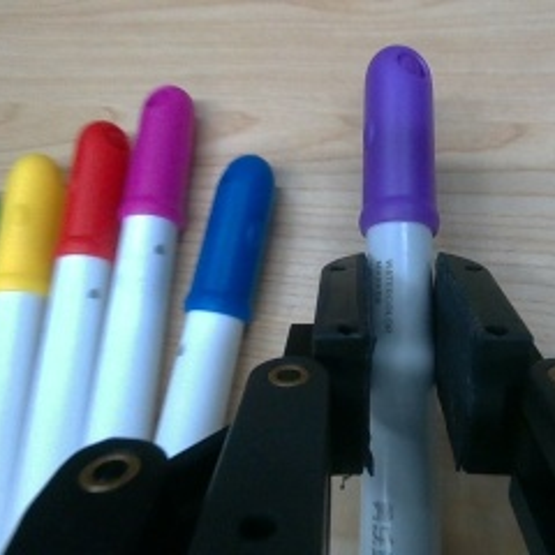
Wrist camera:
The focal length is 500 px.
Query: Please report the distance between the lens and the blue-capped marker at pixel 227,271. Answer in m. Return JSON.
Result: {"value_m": 0.128}
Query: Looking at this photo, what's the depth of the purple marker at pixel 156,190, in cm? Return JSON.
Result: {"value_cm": 14.1}
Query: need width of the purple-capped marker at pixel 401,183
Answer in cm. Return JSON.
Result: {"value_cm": 1.5}
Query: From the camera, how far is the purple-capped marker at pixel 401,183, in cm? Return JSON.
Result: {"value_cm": 9.9}
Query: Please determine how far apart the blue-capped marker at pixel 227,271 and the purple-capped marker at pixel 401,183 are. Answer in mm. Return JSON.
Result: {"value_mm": 53}
